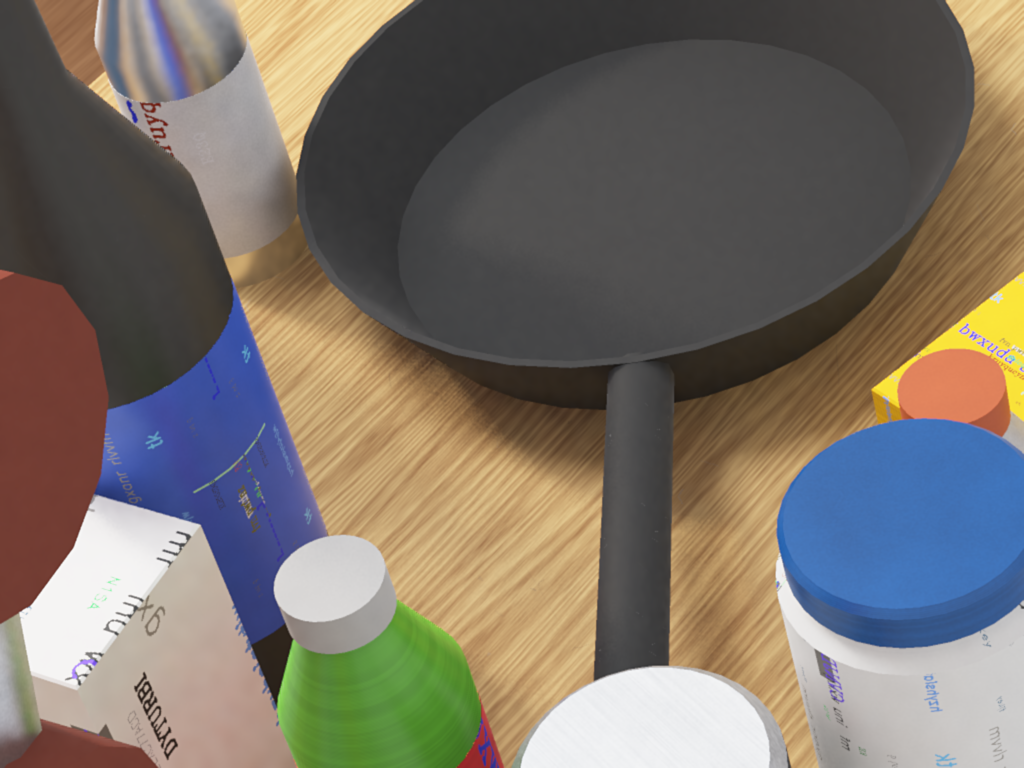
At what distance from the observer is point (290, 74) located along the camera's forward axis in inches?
49.33

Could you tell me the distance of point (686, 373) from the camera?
1052mm

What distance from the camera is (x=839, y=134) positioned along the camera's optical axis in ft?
3.781

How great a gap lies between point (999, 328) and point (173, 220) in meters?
0.279

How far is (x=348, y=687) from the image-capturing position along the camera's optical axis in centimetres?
84.7

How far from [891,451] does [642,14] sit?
1.336ft

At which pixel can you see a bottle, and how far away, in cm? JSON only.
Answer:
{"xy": [371, 670], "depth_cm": 84.6}

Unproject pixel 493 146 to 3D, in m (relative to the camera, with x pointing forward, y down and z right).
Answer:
(1.189, -0.088, -0.007)

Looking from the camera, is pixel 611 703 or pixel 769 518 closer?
pixel 611 703

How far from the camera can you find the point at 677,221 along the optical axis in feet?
3.734

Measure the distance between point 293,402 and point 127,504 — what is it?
7.71 inches

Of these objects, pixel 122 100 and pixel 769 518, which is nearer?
pixel 769 518

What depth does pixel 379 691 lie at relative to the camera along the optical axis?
848 millimetres

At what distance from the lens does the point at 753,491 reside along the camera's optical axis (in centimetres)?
104.4

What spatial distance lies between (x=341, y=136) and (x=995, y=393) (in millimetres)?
353

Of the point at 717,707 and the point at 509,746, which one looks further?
the point at 509,746

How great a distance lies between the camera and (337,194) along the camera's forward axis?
1.146 m

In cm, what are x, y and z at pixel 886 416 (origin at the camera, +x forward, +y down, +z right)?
(101.8, 1.0, 11.9)
